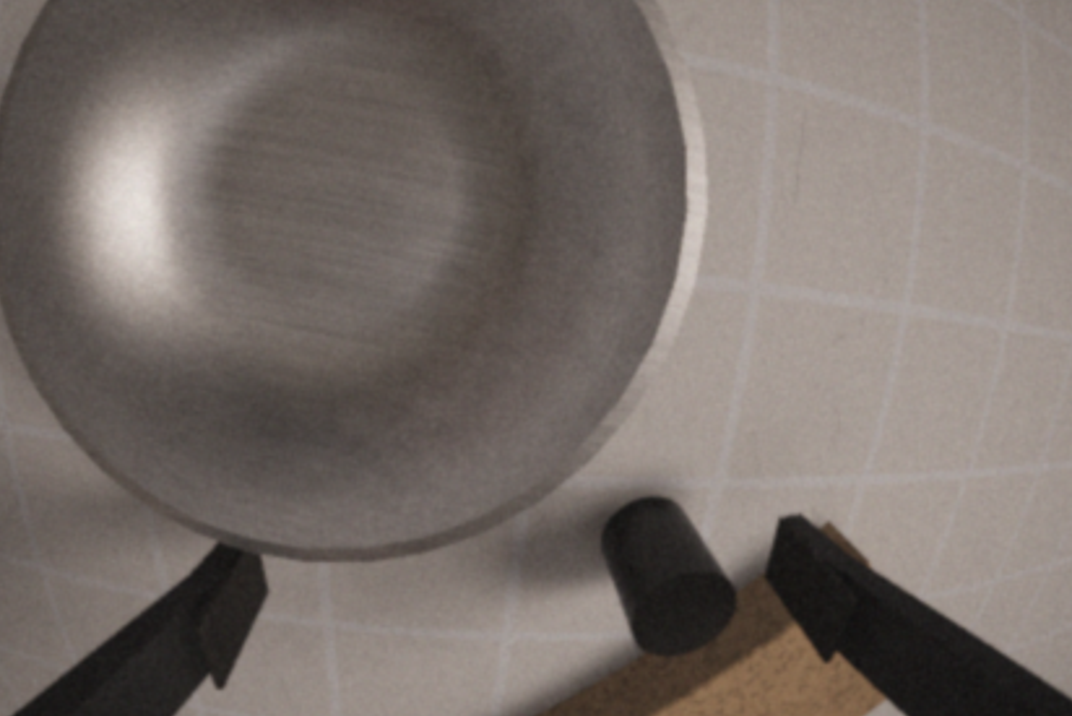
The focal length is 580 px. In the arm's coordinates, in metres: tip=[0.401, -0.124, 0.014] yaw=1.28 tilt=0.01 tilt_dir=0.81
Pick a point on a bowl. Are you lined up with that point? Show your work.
Bowl: at (347, 201)
Spot straight below the gripper: (516, 506)
Offset right in the image ≈ -0.034 m
Offset up in the image ≈ 0.068 m
Image right, in the arm's axes = (cos(yaw), sin(yaw)) = (cos(1.28), sin(1.28)) = (0.287, 0.958)
Image up, in the arm's axes = (-sin(yaw), cos(yaw)) = (-0.958, 0.287)
Move = offset right × image right + offset up × image up = -0.034 × (0.287, 0.958) + 0.068 × (-0.958, 0.287) = (-0.075, -0.013) m
Target = tip + move = (0.401, -0.124) + (-0.075, -0.013) = (0.326, -0.137) m
Distance to move = √((-0.075)² + (-0.013)²) = 0.076 m
Lined up (within 0.02 m)? 0.076 ≥ 0.02, so no
